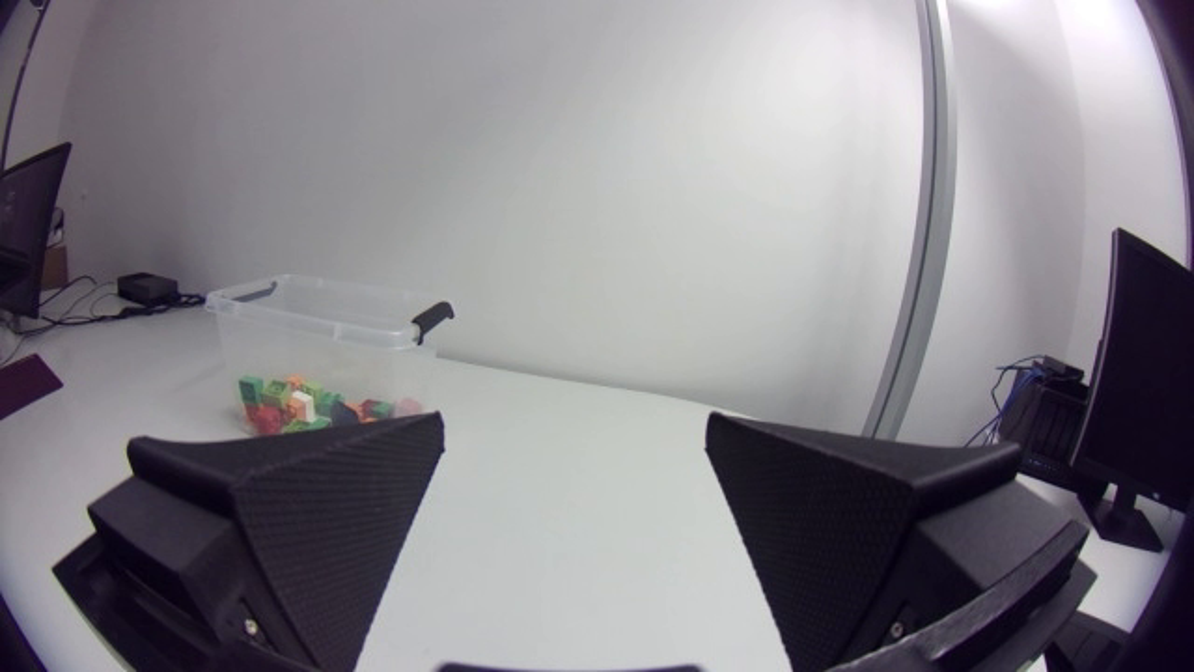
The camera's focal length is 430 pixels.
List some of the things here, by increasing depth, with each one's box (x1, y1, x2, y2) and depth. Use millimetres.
- clear plastic bin: [205, 274, 453, 435], 365 mm
- colorful toy block: [239, 375, 263, 405], 381 mm
- colorful toy block: [362, 399, 394, 420], 383 mm
- colorful toy block: [261, 381, 293, 409], 383 mm
- colorful toy block: [287, 390, 315, 422], 386 mm
- colorful toy block: [254, 405, 284, 435], 395 mm

